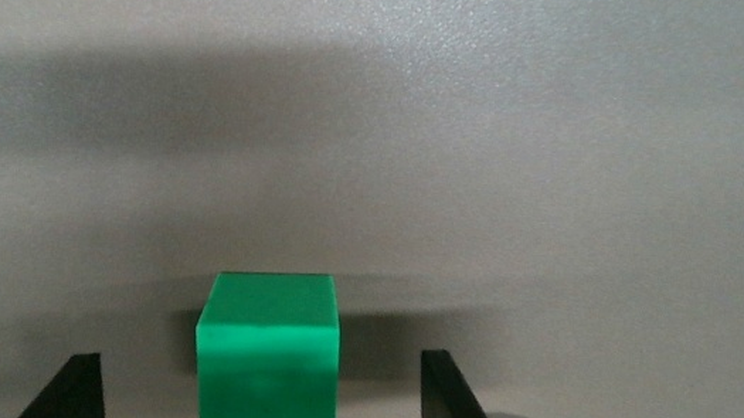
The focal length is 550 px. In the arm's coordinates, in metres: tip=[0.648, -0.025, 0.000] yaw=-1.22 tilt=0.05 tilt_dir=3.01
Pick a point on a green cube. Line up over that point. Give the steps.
Green cube: at (269, 380)
Going straight down, the gripper lands at: (262, 361)
Offset right in the image ~ 0.005 m
Offset up in the image ~ 0.010 m, ignoring height (the point only appears below the landing spot because of the viewpoint)
Image right, in the arm's axes = (cos(yaw), sin(yaw)) = (cos(-1.22), sin(-1.22)) = (0.344, -0.939)
Image up, in the arm's axes = (-sin(yaw), cos(yaw)) = (0.939, 0.344)
Move = offset right * image right + offset up * image up = 0.005 * (0.344, -0.939) + 0.010 * (0.939, 0.344) = (0.011, -0.001) m
New position = tip + move = (0.648, -0.025) + (0.011, -0.001) = (0.659, -0.026) m
Distance to move = sqrt(0.011**2 + (-0.001)**2) = 0.011 m
Lined up to begin with (within 0.02 m)? 0.011 < 0.02, so yes
